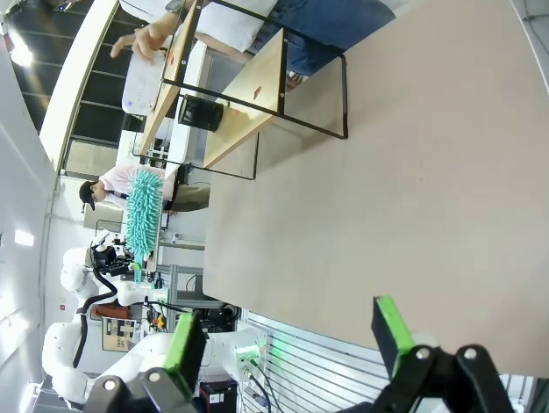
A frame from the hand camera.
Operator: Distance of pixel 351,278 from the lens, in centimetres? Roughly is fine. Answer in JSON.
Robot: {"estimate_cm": 54}
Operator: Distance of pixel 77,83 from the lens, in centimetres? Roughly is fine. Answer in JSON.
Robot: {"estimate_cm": 480}
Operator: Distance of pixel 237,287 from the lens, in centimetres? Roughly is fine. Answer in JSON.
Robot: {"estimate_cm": 94}
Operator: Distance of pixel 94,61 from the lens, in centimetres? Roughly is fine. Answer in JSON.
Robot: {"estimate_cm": 500}
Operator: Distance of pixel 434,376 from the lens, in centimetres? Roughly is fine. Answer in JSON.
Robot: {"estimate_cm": 9}
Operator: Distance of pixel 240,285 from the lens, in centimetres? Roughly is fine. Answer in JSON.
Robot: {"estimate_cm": 92}
